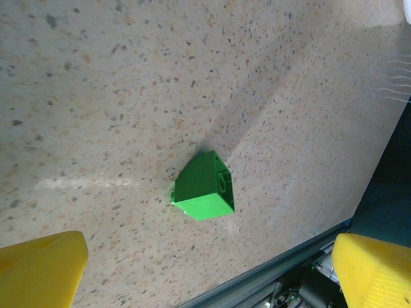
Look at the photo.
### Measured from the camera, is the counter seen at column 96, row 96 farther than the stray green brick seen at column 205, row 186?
no

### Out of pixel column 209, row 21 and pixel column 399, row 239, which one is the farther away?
pixel column 399, row 239

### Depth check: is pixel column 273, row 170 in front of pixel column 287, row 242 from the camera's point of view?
yes

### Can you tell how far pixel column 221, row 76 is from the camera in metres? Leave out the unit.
0.156

